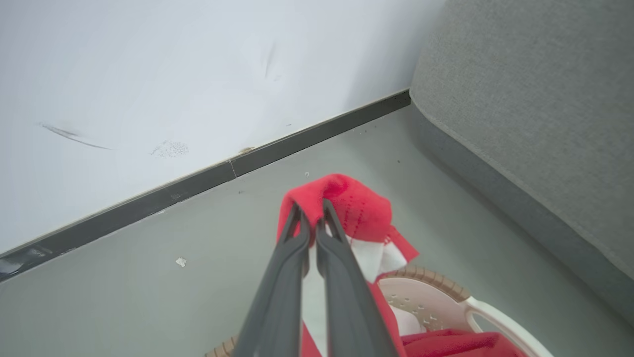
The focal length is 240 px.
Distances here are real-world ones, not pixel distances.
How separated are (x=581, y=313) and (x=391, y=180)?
1.116 feet

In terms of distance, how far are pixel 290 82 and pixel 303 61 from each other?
0.122 ft

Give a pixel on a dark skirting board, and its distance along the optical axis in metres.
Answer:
(198, 181), 0.423 metres

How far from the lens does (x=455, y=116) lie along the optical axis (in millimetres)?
337

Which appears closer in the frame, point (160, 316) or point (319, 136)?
point (160, 316)

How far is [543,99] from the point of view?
0.802ft

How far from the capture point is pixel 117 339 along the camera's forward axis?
0.984ft

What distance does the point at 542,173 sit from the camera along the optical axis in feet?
0.88

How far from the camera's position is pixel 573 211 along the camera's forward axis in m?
0.26

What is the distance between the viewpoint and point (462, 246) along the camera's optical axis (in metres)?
0.39

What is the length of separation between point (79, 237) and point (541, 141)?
0.64m

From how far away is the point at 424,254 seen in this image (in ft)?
1.26

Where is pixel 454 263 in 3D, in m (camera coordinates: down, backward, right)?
(0.142, -0.376, 0.216)

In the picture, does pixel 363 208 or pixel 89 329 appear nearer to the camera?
pixel 363 208

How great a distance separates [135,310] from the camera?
323mm

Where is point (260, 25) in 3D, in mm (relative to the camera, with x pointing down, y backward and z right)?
(-185, -302, -70)

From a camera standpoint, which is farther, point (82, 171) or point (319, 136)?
point (319, 136)

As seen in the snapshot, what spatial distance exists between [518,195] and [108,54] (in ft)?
1.66

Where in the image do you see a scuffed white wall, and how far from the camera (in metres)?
(198, 75), 0.305 metres
